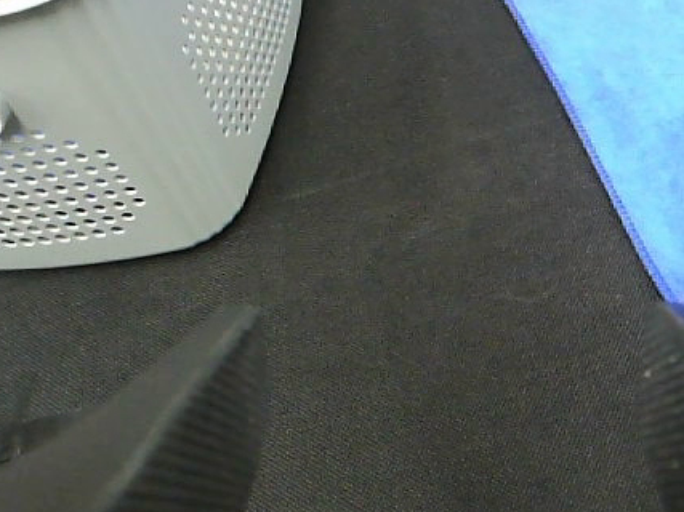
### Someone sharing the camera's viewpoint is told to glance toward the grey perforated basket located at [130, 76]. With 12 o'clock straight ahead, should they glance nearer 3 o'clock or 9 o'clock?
9 o'clock

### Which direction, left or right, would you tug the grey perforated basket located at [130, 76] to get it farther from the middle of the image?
left

